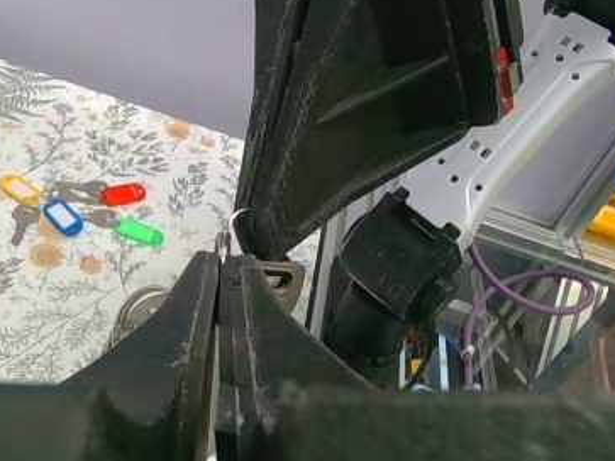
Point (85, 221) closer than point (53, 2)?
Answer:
yes
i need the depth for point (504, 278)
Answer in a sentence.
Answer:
The z-distance from the camera to point (504, 278) is 79.8 cm.
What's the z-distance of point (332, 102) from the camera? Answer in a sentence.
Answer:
In this image, the depth of point (332, 102) is roughly 16.8 cm.
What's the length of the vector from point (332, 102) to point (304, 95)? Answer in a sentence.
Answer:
Taking depth into account, point (332, 102) and point (304, 95) are 1.0 cm apart.
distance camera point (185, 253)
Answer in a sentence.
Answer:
The scene depth at point (185, 253) is 62.0 cm.
